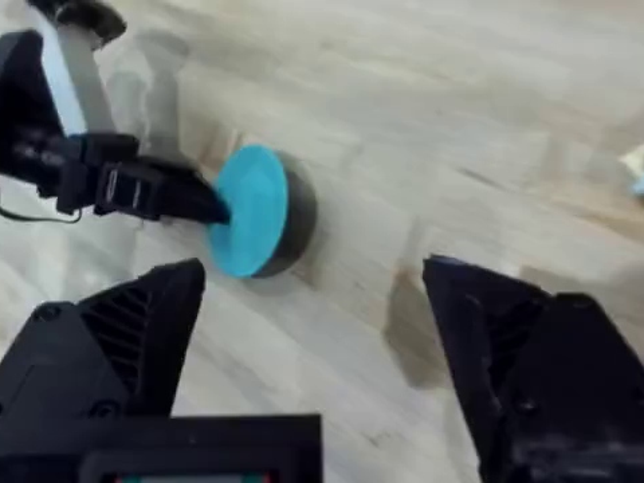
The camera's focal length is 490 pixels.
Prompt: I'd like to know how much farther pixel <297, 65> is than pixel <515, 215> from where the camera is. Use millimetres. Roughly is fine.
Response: 93

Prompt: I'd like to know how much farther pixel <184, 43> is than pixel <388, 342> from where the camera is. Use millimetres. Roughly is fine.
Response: 127

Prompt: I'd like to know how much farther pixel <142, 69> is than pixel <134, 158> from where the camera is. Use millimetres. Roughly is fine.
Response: 88

